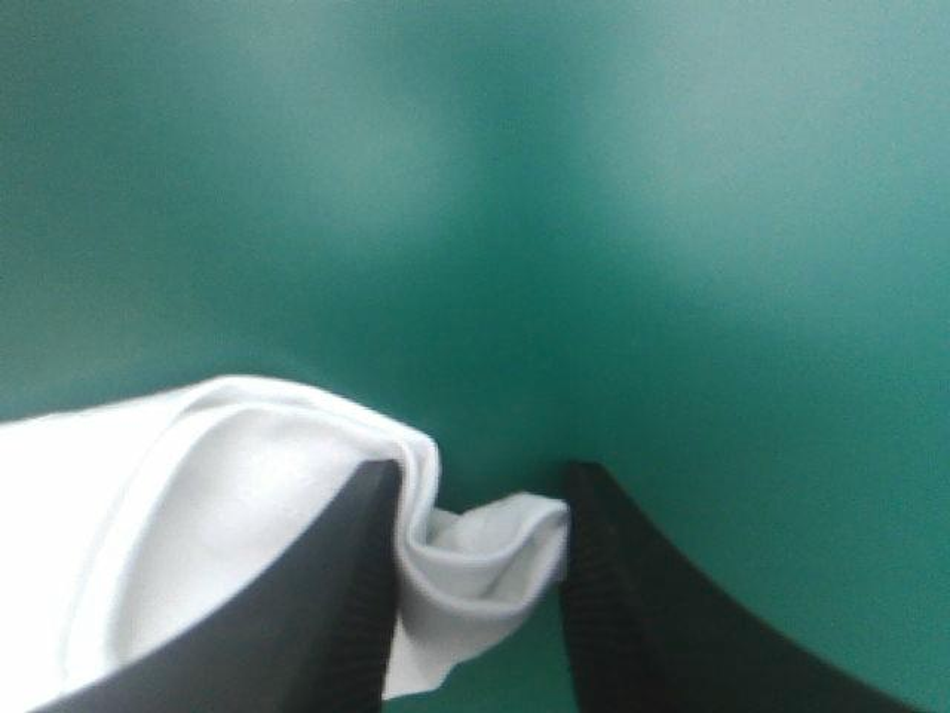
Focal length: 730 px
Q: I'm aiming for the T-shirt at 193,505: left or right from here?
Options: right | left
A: left
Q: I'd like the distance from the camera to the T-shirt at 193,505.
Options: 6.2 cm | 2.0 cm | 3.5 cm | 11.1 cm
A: 11.1 cm
